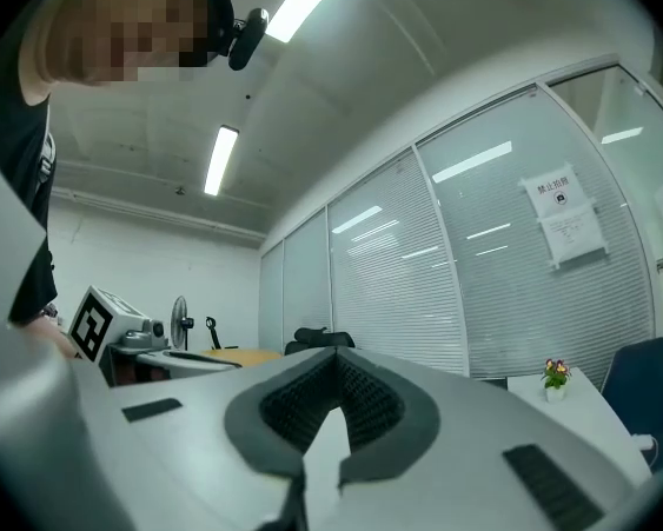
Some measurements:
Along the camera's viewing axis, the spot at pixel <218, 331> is 270 cm out.
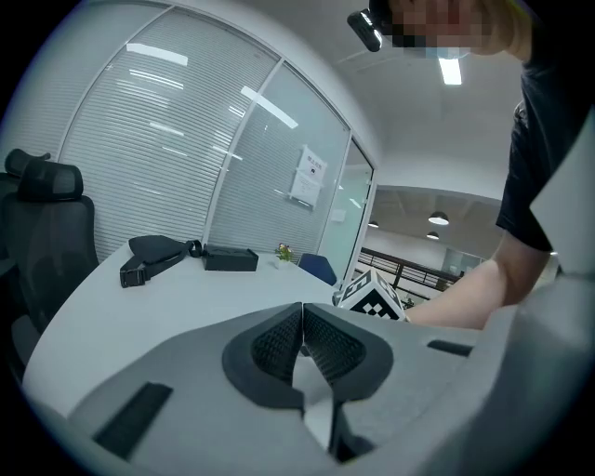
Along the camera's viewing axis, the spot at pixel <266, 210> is 99 cm out.
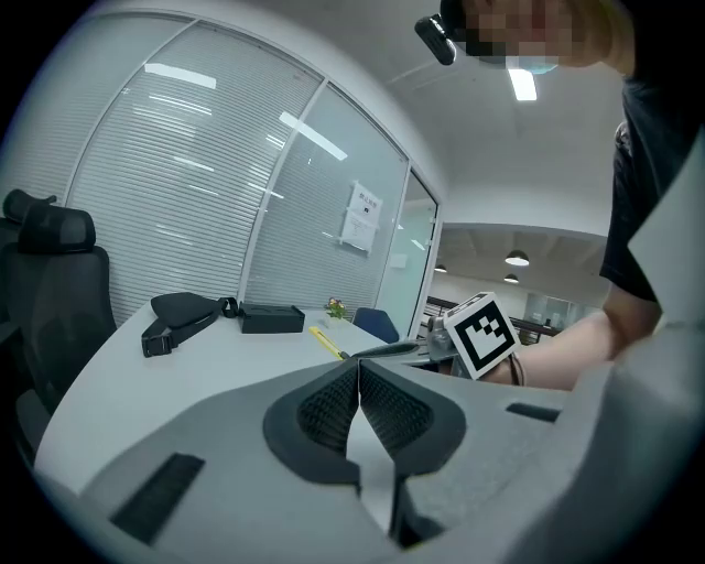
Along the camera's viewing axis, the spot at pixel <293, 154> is 77 cm out.
